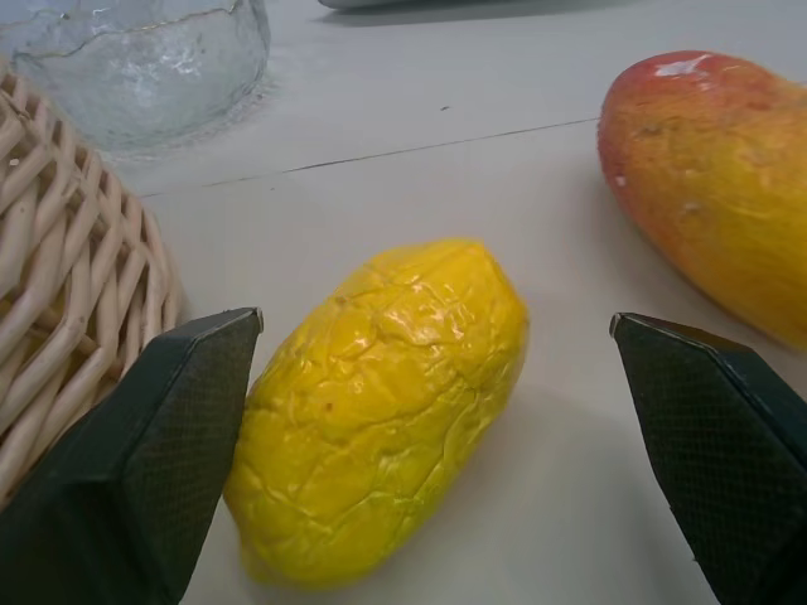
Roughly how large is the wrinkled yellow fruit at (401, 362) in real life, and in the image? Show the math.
Real size ≈ 7.8 cm
Edge pixels: (255, 579), (482, 243)
Apparent size = √((482 - 255)² + (579 - 243)²) = 405 px
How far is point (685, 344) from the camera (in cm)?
7.6
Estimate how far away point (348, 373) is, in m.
0.086
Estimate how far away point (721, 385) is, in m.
0.067
